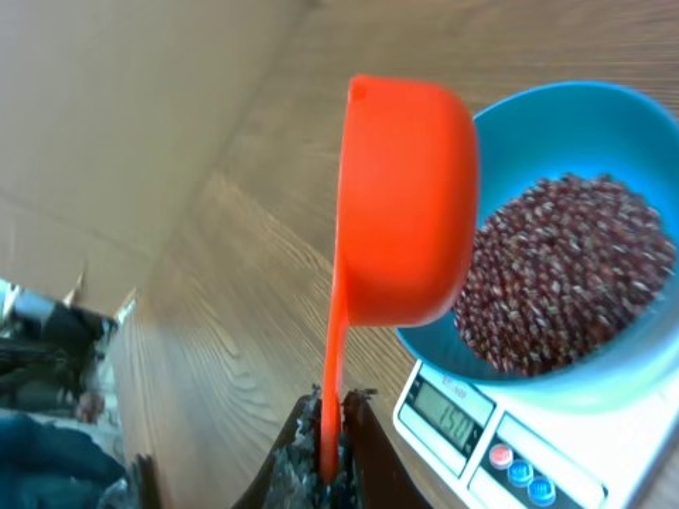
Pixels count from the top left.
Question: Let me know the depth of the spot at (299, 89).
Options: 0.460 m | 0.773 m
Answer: 0.773 m

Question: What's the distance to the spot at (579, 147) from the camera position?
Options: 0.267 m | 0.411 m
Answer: 0.267 m

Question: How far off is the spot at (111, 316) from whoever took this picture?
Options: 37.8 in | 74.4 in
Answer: 37.8 in

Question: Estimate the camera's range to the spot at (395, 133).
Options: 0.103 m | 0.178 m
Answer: 0.103 m

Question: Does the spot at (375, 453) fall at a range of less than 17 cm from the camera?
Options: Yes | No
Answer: Yes

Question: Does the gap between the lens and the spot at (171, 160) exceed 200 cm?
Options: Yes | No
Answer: No

